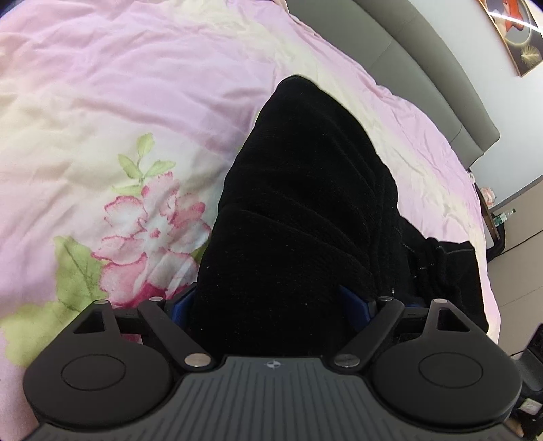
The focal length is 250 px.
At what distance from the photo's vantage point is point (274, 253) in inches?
5.19

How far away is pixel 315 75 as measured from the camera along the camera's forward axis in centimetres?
44.6

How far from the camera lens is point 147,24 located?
22.0 cm

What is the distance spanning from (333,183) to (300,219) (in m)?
0.041

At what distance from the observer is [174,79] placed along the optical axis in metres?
0.212

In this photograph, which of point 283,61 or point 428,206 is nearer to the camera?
point 283,61

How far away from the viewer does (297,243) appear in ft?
0.452

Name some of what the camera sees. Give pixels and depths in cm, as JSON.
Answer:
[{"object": "grey headboard", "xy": [440, 84], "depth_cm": 92.1}, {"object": "black pants", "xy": [305, 203], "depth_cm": 15.8}]

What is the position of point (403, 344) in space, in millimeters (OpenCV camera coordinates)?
(39, 36, 60)

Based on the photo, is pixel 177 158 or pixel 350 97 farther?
pixel 350 97

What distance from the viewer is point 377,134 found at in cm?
51.8

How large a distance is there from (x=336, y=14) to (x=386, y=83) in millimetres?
391

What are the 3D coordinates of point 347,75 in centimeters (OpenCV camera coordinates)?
(22.5, -43.9, 63.1)

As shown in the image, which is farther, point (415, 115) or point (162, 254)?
point (415, 115)

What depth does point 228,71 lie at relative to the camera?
0.893 ft

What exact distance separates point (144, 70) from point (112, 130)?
0.307 ft

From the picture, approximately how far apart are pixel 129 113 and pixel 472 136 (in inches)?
65.16

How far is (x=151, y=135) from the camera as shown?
0.171m
